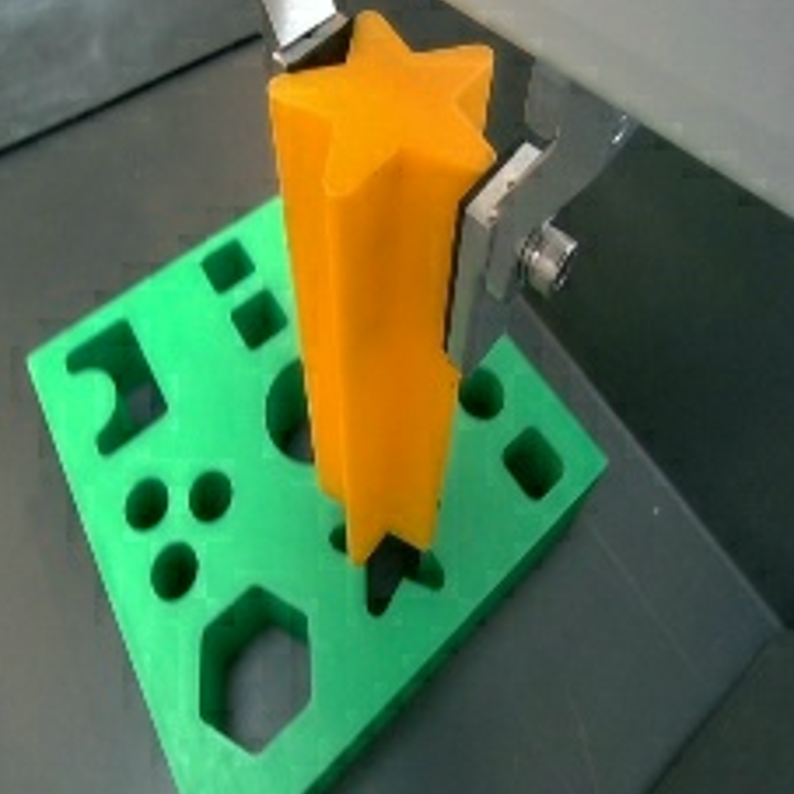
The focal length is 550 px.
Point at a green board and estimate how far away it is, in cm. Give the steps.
Location: (176, 410)
Endpoints: (88, 319), (432, 663)
Span in the image = sqrt((432 - 88)^2 + (663 - 319)^2) = 486 px
Physical span: about 23.7 cm
Depth = focal length * physical span / span in the image = 550 * 23.7 / 486 = 26.8 cm
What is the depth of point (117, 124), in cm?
46.9
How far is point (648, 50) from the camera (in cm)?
7.0
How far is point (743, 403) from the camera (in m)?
0.282
